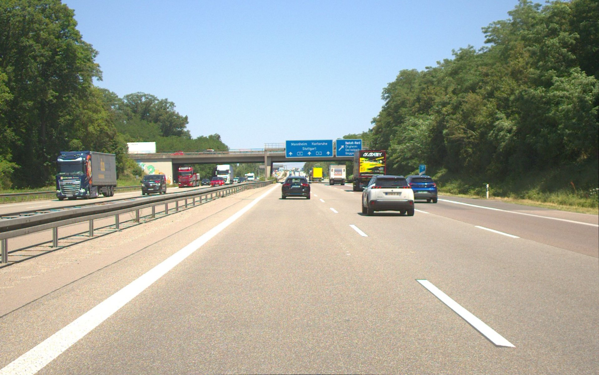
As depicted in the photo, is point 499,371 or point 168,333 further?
point 168,333

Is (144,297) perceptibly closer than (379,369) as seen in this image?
No

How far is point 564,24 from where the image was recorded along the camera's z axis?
69600 mm

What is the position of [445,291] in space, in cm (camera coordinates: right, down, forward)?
(195, 141, 1411)

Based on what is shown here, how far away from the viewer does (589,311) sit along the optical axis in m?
12.3

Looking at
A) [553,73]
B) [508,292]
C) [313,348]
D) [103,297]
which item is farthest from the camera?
[553,73]

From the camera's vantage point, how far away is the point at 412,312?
1192cm

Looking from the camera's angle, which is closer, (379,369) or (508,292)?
(379,369)

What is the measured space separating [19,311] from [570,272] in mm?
9050

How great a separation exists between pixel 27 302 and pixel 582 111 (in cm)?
5953

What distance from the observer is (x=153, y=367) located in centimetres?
855

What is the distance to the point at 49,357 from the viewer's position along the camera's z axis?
29.1 ft

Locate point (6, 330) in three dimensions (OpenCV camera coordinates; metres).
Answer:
(-2.82, 1.41, 10.37)

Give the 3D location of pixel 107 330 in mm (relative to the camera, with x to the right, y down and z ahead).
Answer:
(-1847, 1417, 10403)

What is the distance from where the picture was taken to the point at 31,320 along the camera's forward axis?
36.3 ft

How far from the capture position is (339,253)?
20628 mm

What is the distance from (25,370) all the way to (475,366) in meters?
3.56

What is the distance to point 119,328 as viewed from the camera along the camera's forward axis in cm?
1057

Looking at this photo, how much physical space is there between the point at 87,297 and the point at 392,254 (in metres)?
8.61

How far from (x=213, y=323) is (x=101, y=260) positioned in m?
8.19

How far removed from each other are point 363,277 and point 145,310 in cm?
480

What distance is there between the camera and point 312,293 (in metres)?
13.8

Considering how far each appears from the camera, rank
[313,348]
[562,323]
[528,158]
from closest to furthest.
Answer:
[313,348]
[562,323]
[528,158]
